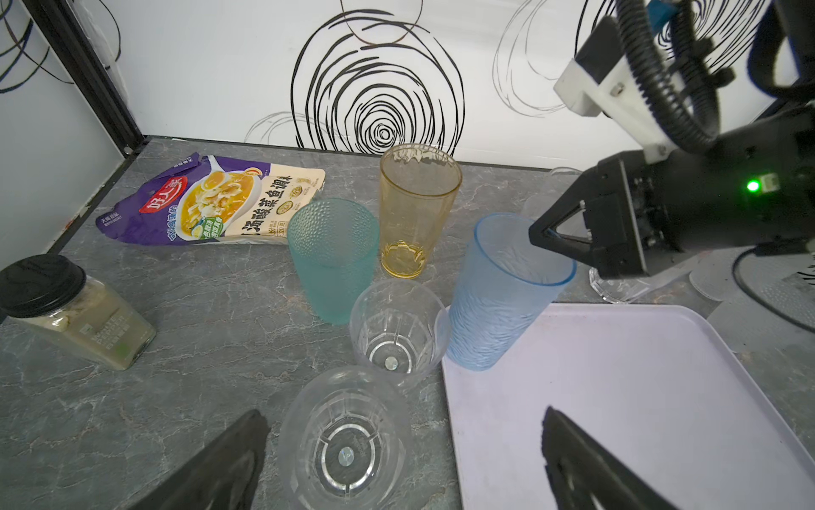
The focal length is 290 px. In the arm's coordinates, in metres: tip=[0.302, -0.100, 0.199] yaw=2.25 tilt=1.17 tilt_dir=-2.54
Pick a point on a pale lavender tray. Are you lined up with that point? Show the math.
Pale lavender tray: at (639, 396)
Where the gripper would land, going straight down: (367, 477)
Gap right in the picture ~ 0.299 m
Gap up in the picture ~ 0.070 m
Picture right, in the arm's axes = (cos(yaw), sin(yaw)) = (cos(2.25), sin(2.25)) = (-0.628, 0.778)
Picture up, in the arm's axes = (-sin(yaw), cos(yaw)) = (-0.778, -0.628)
Move = gap right * picture right + gap up * picture up = 0.299 * (-0.628, 0.778) + 0.070 * (-0.778, -0.628) = (-0.242, 0.189) m
Target = tip + move = (0.302, -0.100) + (-0.242, 0.189) = (0.060, 0.089) m
Distance to move = sqrt((-0.242)**2 + 0.189**2) = 0.307 m
Lined up (within 0.02 m)? 0.307 >= 0.02, so no
